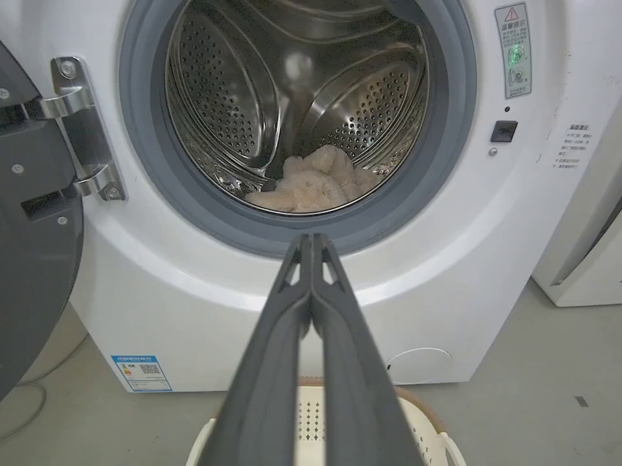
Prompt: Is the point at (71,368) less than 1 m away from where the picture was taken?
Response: Yes.

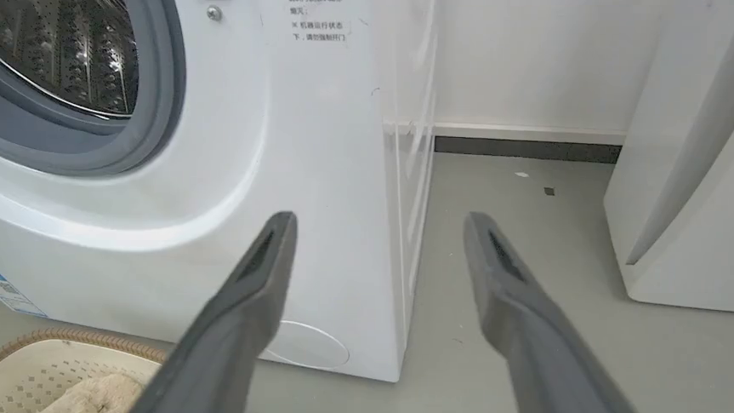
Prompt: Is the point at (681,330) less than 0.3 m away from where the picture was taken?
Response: No.

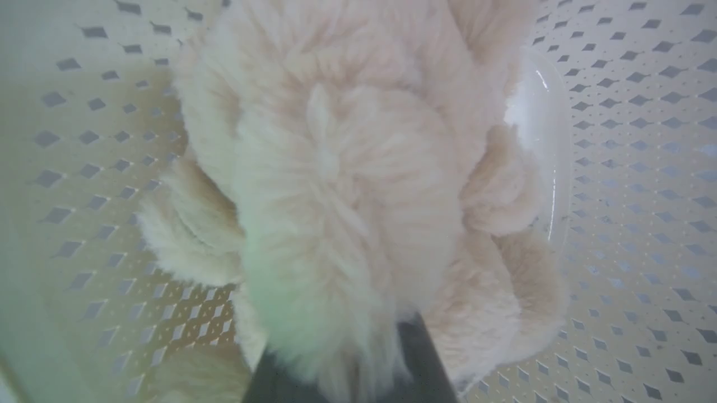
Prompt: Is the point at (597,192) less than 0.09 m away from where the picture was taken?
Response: No.

